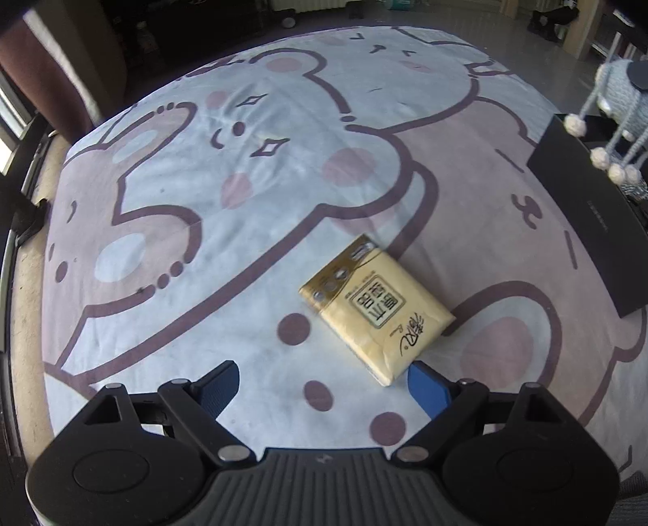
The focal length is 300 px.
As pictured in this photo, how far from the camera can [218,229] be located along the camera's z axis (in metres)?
0.214

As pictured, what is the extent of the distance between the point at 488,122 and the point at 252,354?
323 mm

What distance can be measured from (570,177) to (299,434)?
0.291m

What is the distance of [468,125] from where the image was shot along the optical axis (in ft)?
0.812

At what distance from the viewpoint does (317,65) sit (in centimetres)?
30.5

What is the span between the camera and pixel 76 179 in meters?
0.276

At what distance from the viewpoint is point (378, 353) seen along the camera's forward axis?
15.9 centimetres

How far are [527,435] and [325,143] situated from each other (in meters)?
0.253

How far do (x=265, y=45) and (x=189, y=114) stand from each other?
0.178 m

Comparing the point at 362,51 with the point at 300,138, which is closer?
the point at 300,138

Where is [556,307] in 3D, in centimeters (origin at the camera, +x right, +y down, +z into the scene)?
(17.5, 0.8, 17.7)

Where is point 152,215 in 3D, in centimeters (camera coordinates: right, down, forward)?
(-15.0, -7.1, 22.9)

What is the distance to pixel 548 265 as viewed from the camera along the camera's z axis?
189mm

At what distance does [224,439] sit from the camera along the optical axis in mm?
66

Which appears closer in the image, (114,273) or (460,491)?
(460,491)

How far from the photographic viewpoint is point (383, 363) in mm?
158

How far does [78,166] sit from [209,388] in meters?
0.403

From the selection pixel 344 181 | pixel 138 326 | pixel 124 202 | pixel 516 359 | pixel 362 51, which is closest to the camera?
pixel 516 359

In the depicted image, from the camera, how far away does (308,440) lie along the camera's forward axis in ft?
0.525

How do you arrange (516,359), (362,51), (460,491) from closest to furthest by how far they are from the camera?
(460,491)
(516,359)
(362,51)

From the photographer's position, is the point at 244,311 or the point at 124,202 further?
the point at 124,202

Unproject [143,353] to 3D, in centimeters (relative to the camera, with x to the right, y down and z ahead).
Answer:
(-12.8, 4.1, 18.6)

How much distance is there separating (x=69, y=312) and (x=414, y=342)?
291mm
